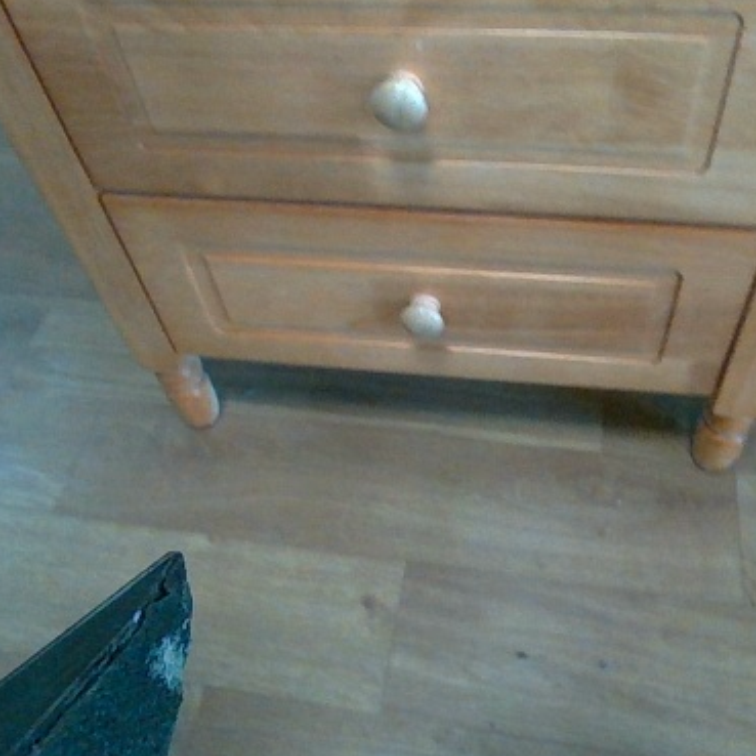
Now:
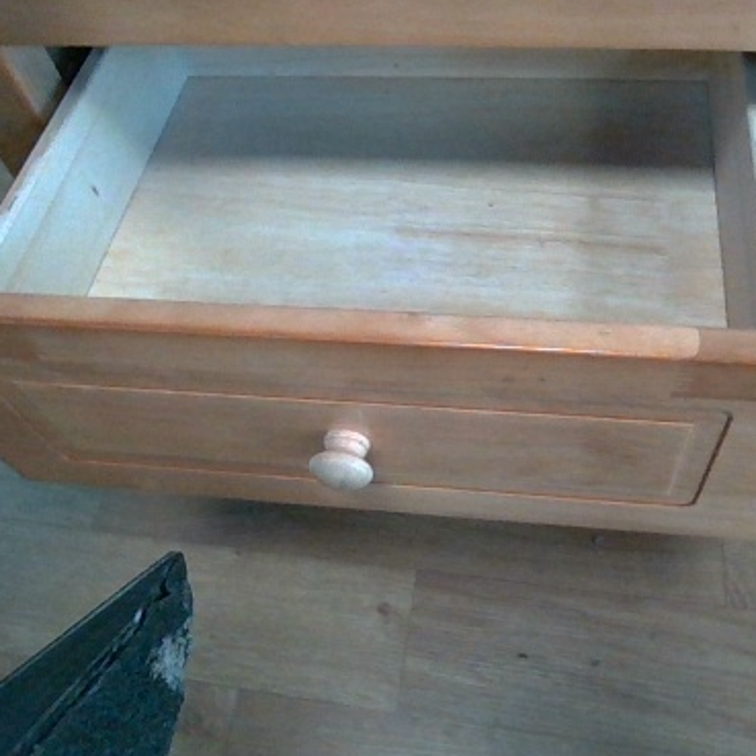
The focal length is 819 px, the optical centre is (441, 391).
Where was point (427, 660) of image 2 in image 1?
[415, 658]
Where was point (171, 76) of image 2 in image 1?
out of view
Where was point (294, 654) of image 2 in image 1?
[267, 649]
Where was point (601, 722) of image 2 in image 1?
[607, 729]
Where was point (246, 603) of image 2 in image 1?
[218, 593]
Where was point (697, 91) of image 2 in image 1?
hidden
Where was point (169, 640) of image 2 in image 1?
on the gripper
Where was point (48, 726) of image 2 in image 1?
on the gripper
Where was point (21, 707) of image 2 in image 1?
on the gripper
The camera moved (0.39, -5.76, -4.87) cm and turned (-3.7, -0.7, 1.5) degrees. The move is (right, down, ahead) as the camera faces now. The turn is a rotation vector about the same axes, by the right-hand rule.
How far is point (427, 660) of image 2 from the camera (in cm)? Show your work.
Match in image 1: (415, 658)
Lens distortion: small
Without the rotation = (415, 658) rotated by (3.7, 0.7, -1.5) degrees = (432, 601)
Parallax in y = 601 - 660 = -59 px
Pixels from centre = 601 - 391 = 210 px
Depth = (focal length * move down - pixels from centre * move ahead) / parallax = (819 * (-5.76) - 210 * (-4.87)) / (-59) = (-4717.44 - (-1022.7)) / (-59) = -3694.74 / (-59) = 62.6 cm
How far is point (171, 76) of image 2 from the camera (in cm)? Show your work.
Match in image 1: out of view, so can't triangulate
Depth ≈ 50.0 cm
